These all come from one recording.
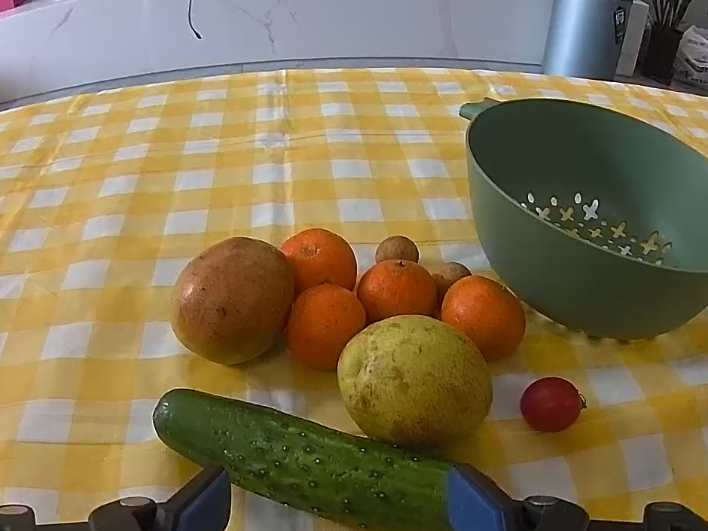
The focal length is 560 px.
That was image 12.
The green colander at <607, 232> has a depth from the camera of 386mm.
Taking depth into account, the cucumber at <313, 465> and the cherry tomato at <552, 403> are 123mm apart.
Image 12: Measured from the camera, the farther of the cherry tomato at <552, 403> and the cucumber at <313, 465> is the cherry tomato.
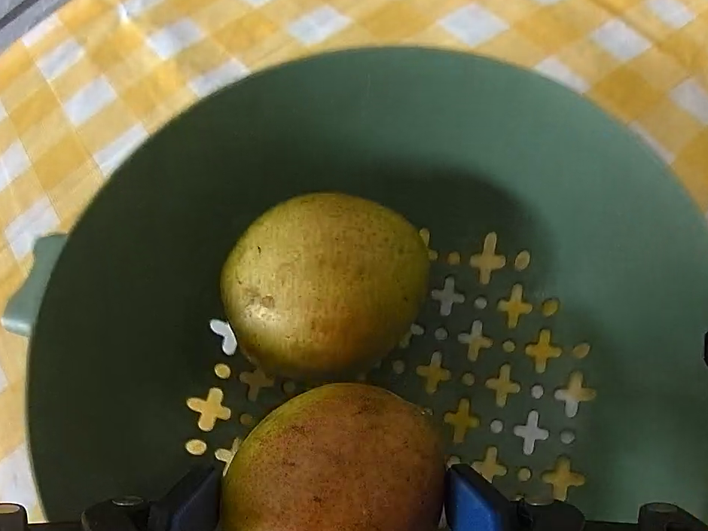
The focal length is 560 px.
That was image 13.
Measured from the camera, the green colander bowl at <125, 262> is 164mm away.
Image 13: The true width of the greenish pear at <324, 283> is 58mm.
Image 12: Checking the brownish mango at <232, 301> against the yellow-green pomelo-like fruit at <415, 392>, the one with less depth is the yellow-green pomelo-like fruit.
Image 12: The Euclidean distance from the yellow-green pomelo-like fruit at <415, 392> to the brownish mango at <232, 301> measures 97mm.
